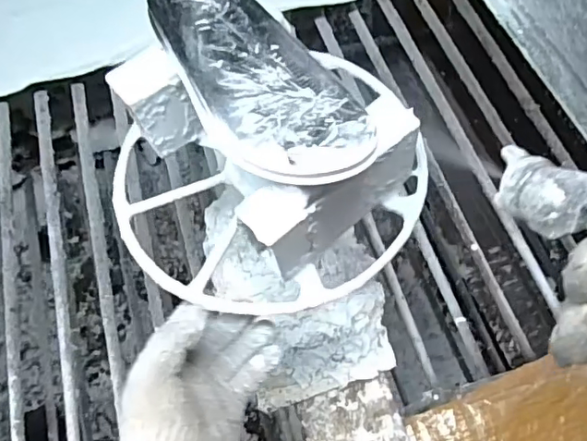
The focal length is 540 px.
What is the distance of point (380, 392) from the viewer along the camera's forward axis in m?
0.610

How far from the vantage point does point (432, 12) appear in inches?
39.82

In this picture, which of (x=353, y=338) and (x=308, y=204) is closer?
(x=308, y=204)

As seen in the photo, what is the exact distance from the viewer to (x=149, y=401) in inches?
13.89

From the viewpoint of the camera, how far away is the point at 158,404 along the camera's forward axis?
353 millimetres

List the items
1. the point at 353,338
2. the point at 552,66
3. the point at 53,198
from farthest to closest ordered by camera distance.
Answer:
the point at 53,198 → the point at 552,66 → the point at 353,338

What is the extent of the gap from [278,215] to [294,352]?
282mm

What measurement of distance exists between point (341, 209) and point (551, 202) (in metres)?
0.190

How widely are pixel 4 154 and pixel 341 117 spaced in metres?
0.778

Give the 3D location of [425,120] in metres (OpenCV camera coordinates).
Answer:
(0.313, -0.235, 1.261)

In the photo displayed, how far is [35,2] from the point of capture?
101.8 centimetres

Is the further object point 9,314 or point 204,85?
point 9,314

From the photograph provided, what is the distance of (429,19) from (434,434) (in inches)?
29.57

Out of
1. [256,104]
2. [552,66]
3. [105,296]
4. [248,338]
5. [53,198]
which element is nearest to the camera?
[256,104]

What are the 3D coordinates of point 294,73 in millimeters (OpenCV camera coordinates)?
(2, -105, 391)

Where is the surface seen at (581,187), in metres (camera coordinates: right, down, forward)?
(0.133, -0.015, 0.239)

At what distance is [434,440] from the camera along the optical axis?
0.600m

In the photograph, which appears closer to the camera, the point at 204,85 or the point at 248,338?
the point at 204,85

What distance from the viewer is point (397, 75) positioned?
1297 millimetres

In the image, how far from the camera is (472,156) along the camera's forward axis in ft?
2.735

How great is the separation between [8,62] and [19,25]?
0.072m

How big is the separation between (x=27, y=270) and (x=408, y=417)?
103.8cm

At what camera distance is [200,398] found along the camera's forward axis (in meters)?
0.394
